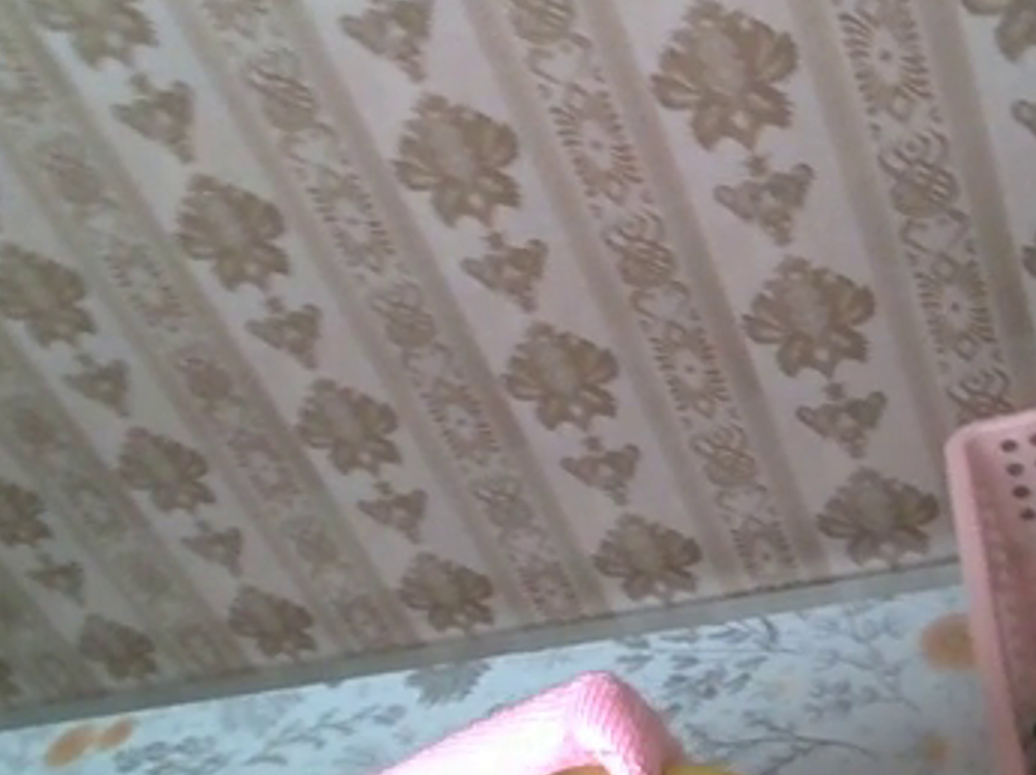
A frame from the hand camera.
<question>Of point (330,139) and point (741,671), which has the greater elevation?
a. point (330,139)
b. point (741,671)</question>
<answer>a</answer>
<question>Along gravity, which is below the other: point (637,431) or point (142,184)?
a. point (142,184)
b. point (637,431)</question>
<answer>b</answer>
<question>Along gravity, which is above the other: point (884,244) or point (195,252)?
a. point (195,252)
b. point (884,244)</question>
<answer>a</answer>
